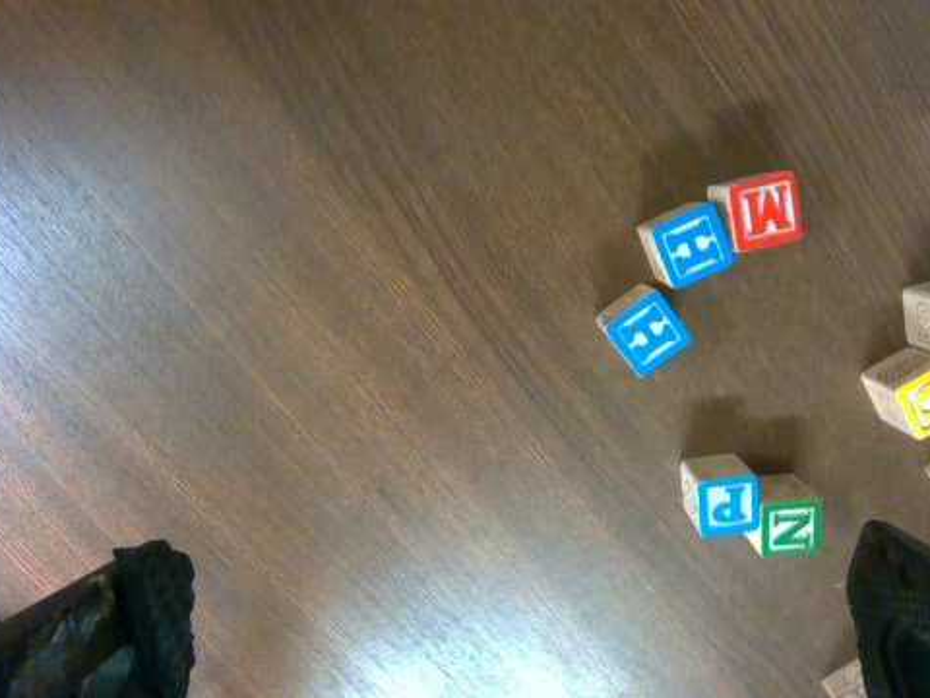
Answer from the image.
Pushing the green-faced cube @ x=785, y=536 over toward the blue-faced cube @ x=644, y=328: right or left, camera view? Left.
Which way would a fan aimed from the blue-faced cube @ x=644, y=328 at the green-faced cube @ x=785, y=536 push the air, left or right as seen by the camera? Right.
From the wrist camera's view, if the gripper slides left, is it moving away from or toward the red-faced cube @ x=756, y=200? Away from.
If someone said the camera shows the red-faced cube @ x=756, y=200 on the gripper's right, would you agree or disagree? Agree.
